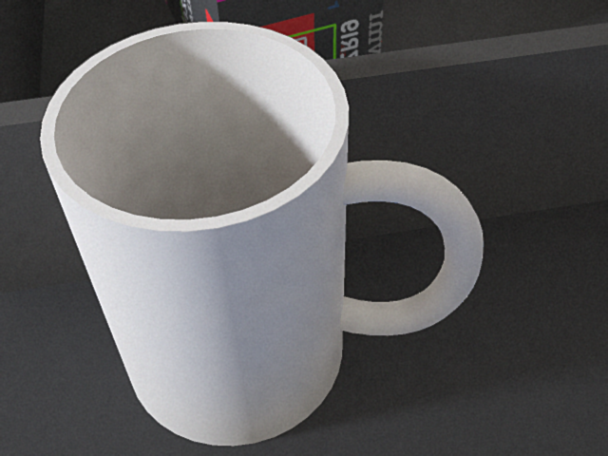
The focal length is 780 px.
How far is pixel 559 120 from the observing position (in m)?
0.26

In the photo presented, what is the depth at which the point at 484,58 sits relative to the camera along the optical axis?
234 mm

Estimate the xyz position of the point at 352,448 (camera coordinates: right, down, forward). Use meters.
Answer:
(0.015, 0.066, 0.236)

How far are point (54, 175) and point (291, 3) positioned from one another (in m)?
0.14

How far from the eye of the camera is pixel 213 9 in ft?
0.91

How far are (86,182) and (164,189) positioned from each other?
0.126 ft

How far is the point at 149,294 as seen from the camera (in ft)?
0.59

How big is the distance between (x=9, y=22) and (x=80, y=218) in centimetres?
17.0

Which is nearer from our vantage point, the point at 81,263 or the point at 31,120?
the point at 31,120

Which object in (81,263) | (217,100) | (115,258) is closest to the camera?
(115,258)

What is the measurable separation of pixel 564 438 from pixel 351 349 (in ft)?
0.23

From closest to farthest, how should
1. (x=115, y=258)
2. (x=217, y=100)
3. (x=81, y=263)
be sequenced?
1. (x=115, y=258)
2. (x=217, y=100)
3. (x=81, y=263)

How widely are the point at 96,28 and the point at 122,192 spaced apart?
0.17 metres

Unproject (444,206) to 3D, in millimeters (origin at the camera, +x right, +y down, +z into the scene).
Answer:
(34, -5, 188)

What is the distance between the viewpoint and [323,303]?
20.6 cm

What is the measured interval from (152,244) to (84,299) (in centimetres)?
12.0

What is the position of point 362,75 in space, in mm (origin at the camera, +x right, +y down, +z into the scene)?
(17, -45, 231)

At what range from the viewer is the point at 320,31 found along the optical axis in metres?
0.29

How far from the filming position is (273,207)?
162 mm

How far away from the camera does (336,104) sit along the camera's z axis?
18.2 cm

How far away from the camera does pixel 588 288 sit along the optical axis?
0.889 ft

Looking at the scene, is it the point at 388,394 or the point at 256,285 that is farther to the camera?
the point at 388,394

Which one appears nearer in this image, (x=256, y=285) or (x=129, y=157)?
(x=256, y=285)
